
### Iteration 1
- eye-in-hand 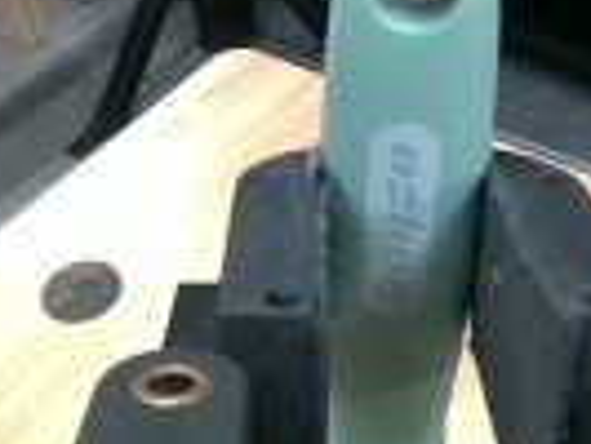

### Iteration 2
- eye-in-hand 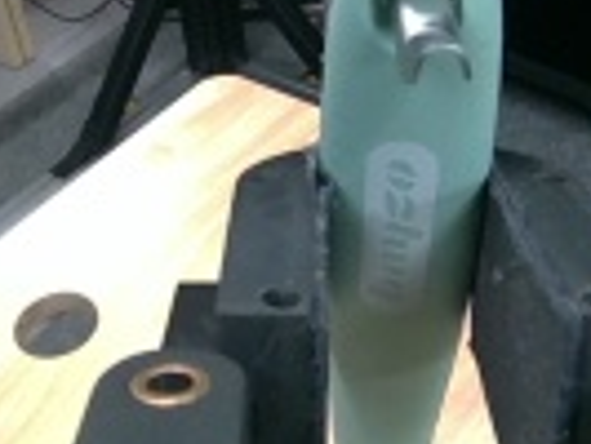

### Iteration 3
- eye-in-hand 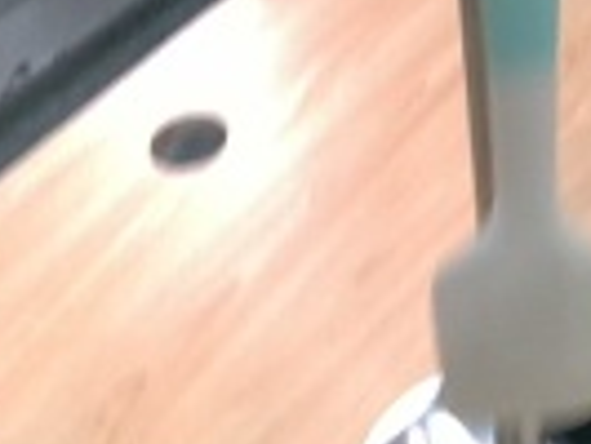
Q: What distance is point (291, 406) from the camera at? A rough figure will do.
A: about 46 cm
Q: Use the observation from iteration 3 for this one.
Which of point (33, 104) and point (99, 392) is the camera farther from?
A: point (33, 104)
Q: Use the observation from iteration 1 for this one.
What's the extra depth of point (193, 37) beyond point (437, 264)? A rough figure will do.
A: about 176 cm
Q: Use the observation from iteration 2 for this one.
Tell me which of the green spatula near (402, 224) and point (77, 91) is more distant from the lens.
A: point (77, 91)
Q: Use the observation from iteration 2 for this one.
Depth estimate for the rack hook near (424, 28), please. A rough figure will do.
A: about 9 cm
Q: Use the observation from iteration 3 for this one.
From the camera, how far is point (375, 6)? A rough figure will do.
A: about 65 cm
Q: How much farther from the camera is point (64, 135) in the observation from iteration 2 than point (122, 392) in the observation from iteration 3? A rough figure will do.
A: 115 cm
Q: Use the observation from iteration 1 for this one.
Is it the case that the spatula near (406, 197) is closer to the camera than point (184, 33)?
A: yes
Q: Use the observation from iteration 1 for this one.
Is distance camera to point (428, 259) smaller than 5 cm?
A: no
